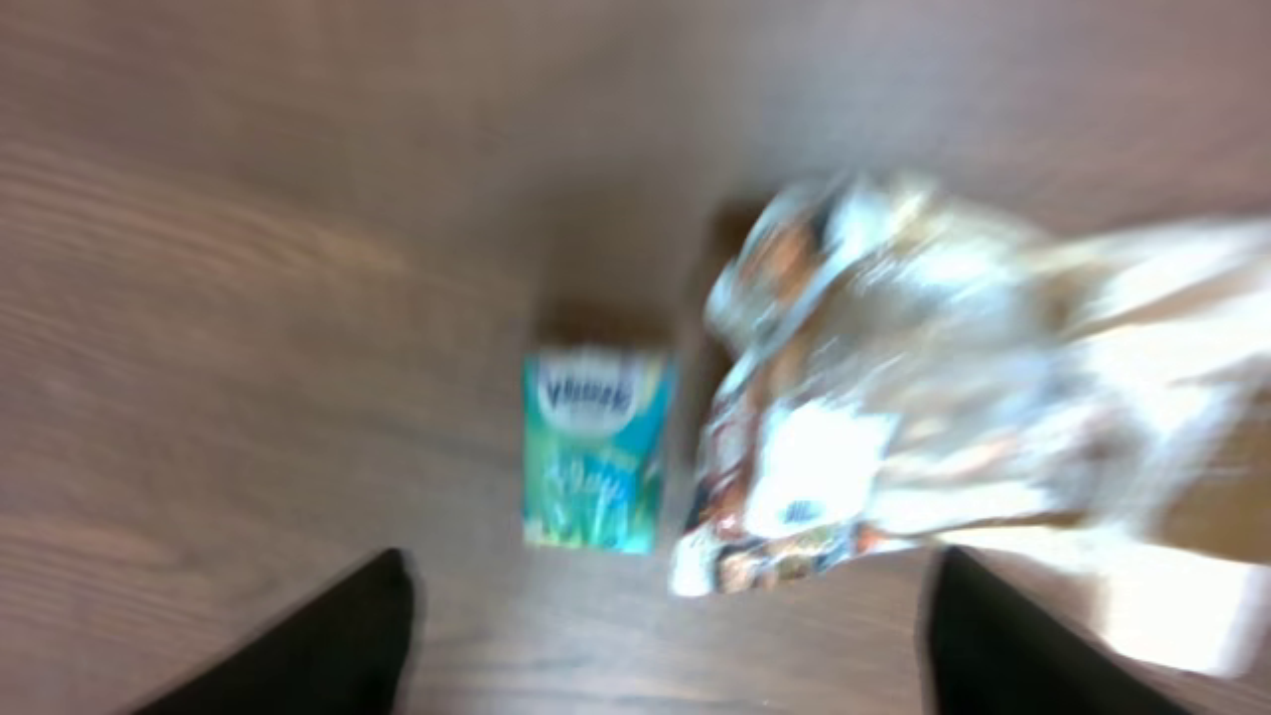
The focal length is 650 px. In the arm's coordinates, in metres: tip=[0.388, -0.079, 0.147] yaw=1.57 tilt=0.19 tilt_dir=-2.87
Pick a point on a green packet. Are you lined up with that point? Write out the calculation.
Green packet: pixel (598, 390)
Spot straight below the gripper: (657, 340)
Offset right in the image ≈ -0.020 m
Offset up in the image ≈ -0.012 m
Image right, in the arm's axes = (cos(yaw), sin(yaw)) = (cos(1.57), sin(1.57)) = (0.001, 1.000)
Image up, in the arm's axes = (-sin(yaw), cos(yaw)) = (-1.000, 0.001)
Move = offset right × image right + offset up × image up = -0.020 × (0.001, 1.000) + (-0.012) × (-1.000, 0.001) = (0.012, -0.020) m
New position = tip + move = (0.388, -0.079) + (0.012, -0.020) = (0.400, -0.099) m
Length of the move = √(0.012² + (-0.020)²) = 0.023 m
Lined up (within 0.02 m)? 0.023 ≥ 0.02, so no
